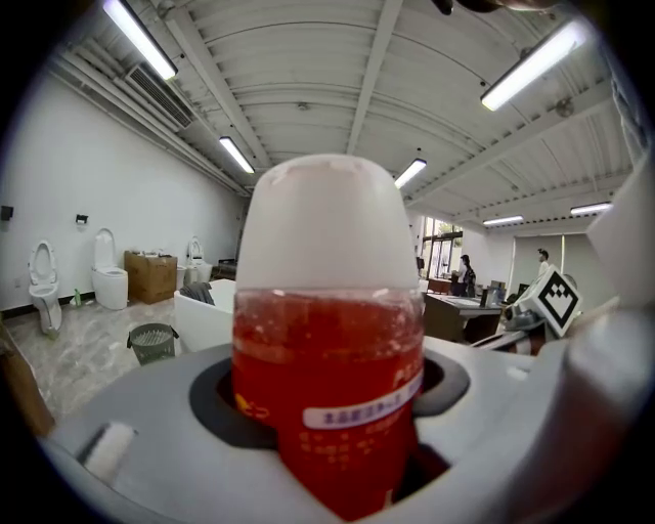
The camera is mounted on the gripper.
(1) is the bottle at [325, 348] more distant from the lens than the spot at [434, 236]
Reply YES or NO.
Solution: NO.
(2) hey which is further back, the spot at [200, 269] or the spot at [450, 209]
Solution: Given the spot at [200, 269] and the spot at [450, 209], the farther one from the lens is the spot at [450, 209].
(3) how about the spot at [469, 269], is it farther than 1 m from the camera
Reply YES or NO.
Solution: YES.
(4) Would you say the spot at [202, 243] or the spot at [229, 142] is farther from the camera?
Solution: Looking at the spot at [202, 243] and the spot at [229, 142], the one further back is the spot at [202, 243].
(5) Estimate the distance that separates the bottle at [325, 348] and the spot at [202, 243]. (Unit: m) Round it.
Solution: A straight line from the bottle at [325, 348] to the spot at [202, 243] would be 4.5 m long.
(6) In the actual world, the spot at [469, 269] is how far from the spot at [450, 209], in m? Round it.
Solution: The Euclidean distance from the spot at [469, 269] to the spot at [450, 209] measures 2.5 m.
